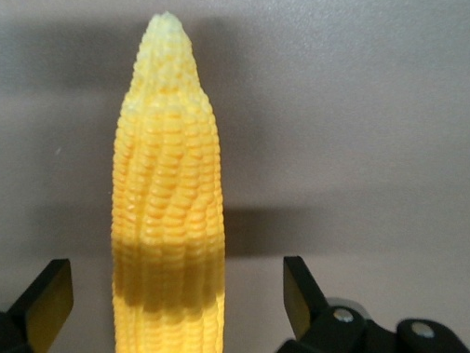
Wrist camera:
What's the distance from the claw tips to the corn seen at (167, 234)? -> 4.2 centimetres
